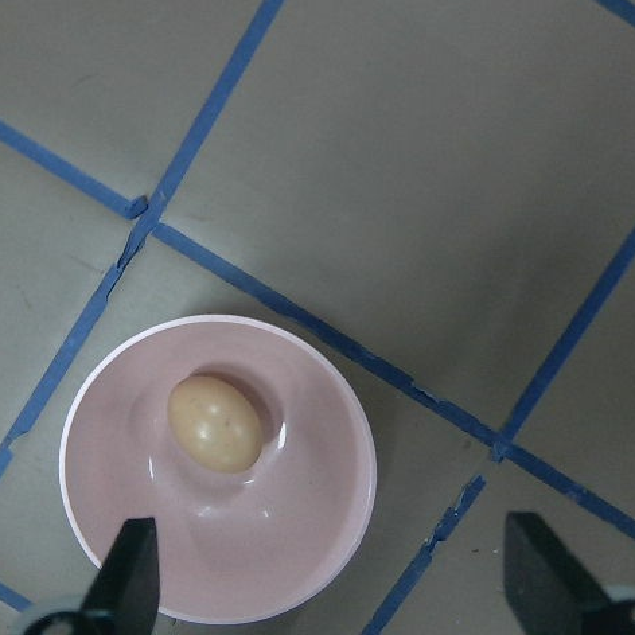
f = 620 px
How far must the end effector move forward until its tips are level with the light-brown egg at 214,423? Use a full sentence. Along where the gripper points, the separation between its tips and the light-brown egg at 214,423 is 16.4cm.
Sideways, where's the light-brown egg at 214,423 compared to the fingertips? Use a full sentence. The sideways correction needed to align the end effector with the light-brown egg at 214,423 is 4.6cm to the left.
